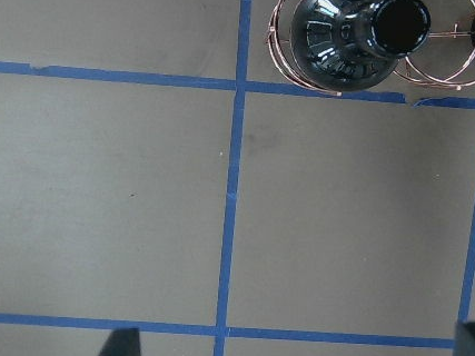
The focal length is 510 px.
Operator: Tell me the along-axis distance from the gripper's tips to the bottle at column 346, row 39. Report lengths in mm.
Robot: ~129 millimetres
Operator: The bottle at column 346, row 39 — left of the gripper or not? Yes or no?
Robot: no
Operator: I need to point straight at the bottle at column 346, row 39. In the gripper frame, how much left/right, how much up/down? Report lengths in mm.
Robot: 36 millimetres to the right and 105 millimetres up
